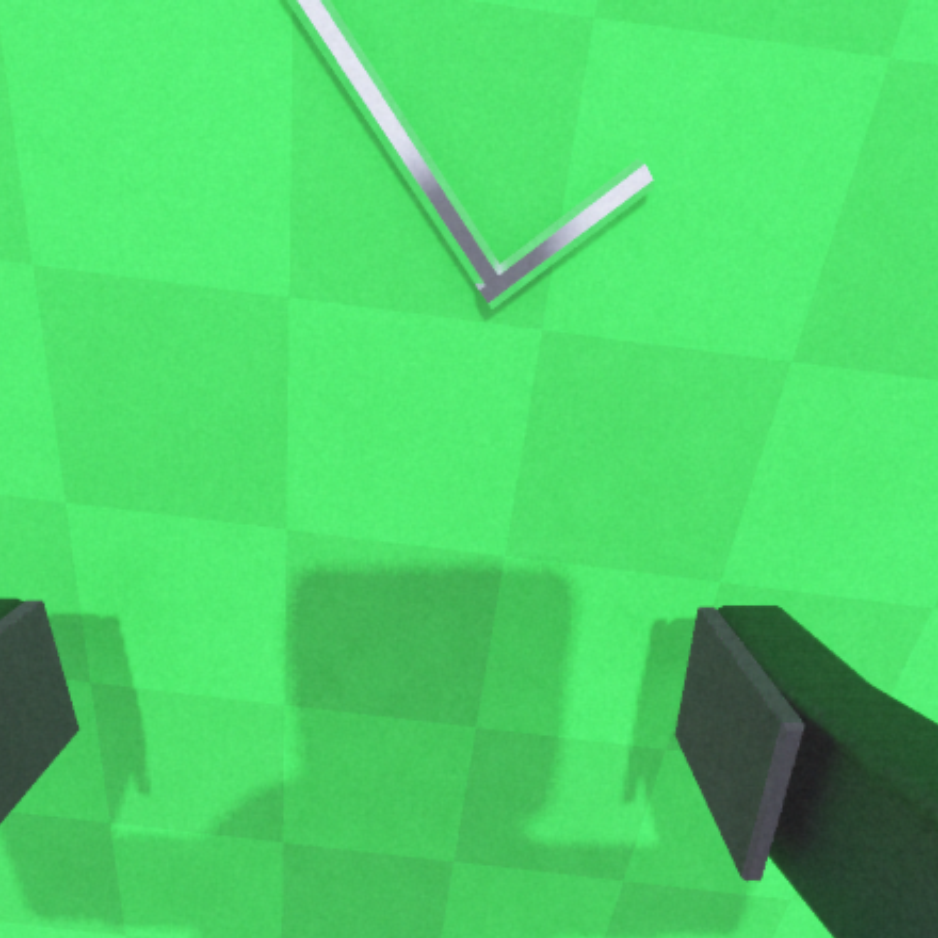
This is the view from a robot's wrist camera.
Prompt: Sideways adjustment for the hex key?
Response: 9 mm right

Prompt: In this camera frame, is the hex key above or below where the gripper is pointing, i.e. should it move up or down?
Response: up

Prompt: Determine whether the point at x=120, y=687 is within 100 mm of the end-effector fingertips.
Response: yes

